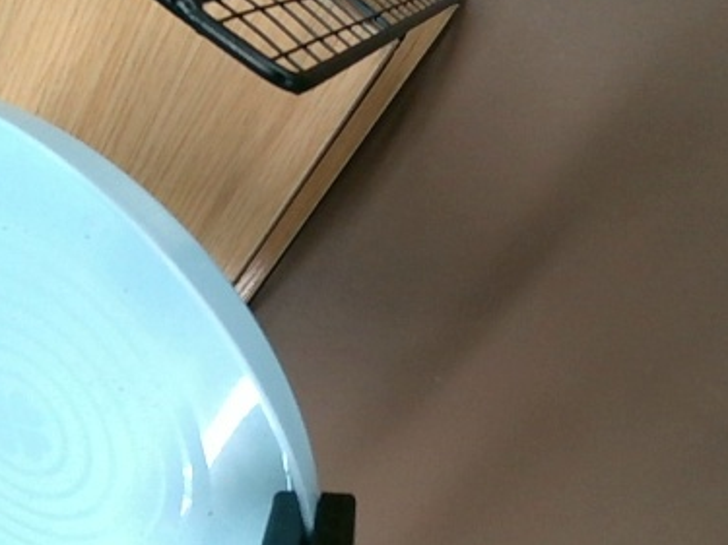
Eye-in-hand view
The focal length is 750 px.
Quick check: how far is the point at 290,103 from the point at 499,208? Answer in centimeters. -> approximately 19.5 centimeters
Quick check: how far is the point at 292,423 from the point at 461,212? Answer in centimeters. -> approximately 28.9 centimeters
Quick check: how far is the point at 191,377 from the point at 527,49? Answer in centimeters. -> approximately 28.2 centimeters
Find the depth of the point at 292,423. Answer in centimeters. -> approximately 15.2 centimeters
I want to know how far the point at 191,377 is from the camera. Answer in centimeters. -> approximately 16.5 centimeters
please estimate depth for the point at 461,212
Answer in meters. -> approximately 0.425 meters
